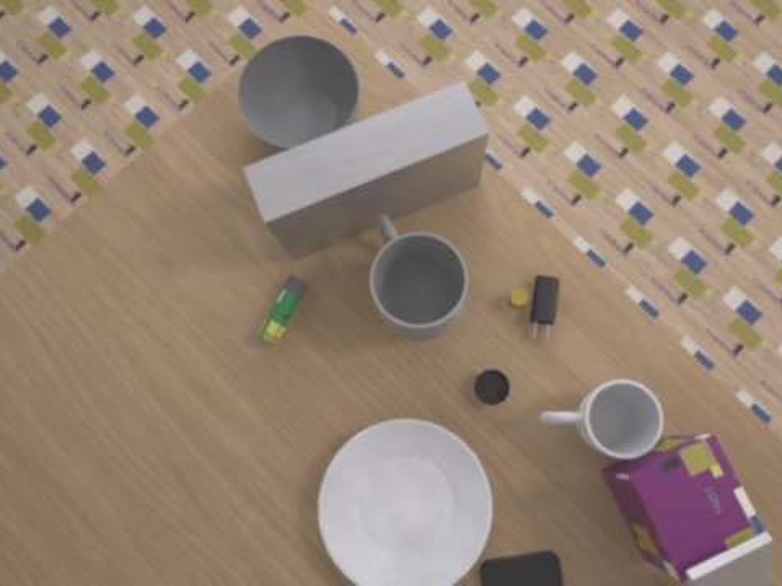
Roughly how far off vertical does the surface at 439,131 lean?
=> ~90°.
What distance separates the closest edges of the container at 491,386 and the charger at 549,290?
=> ~1.9 inches.
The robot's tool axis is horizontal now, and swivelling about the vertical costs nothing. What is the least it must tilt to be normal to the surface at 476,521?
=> ~54°.
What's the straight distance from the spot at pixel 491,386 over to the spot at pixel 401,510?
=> ~5.8 inches.
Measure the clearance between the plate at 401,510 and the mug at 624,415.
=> ~2.8 inches.
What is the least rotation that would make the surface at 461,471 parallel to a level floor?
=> ~34°.
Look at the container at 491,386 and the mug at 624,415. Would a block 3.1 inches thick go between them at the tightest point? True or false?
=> False.
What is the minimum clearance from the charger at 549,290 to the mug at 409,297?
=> ~2.7 inches.
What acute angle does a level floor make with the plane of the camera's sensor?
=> ~12°.
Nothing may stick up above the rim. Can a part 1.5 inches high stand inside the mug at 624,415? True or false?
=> True.
